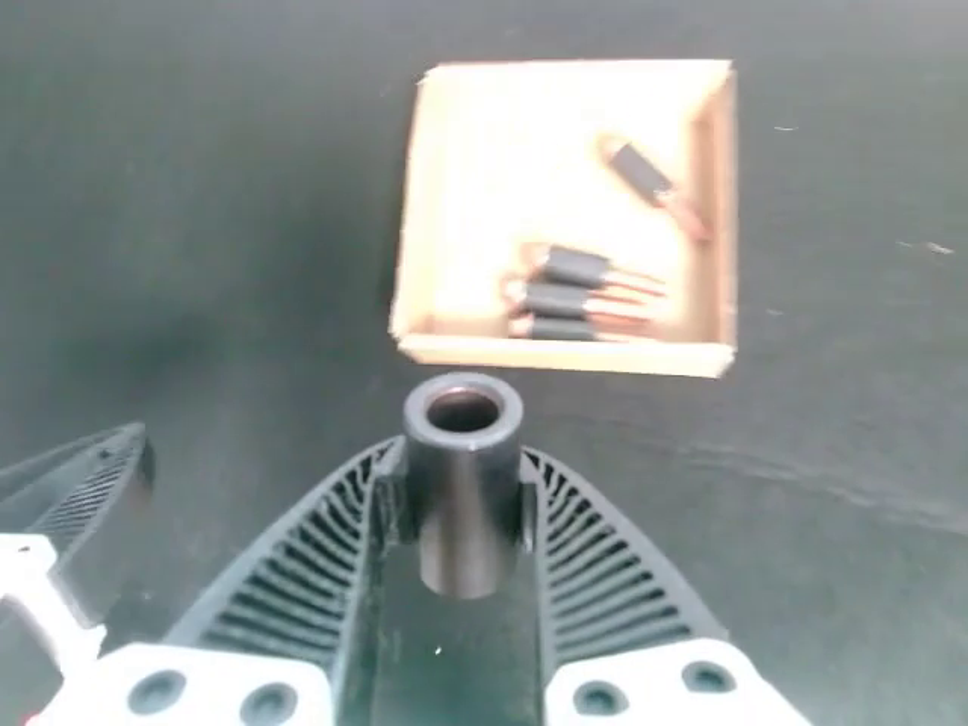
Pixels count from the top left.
The physical width of the brown cardboard box at (505, 170) comes out to 16.1 centimetres.
The distance between the lens and the brown cardboard box at (505, 170) is 38.8 centimetres.
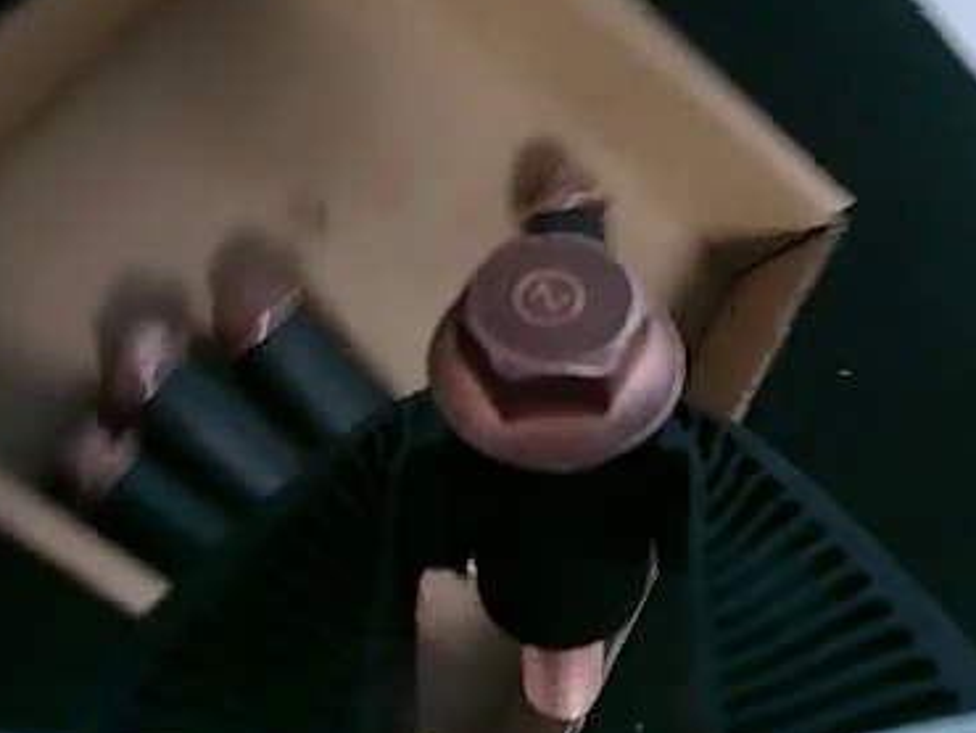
The physical width of the copper-coloured hex-headed bolt at (555, 354) comes out to 2.0 centimetres.
The distance between the lens and the copper-coloured hex-headed bolt at (555, 354) is 9.6 centimetres.
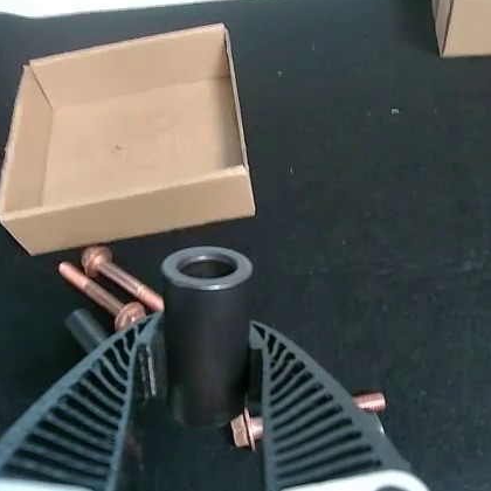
The physical width of the cardboard box at (125, 147) comes out to 16.5 centimetres.
The distance between the lens and the copper bolt at (97, 262) is 32.6 centimetres.
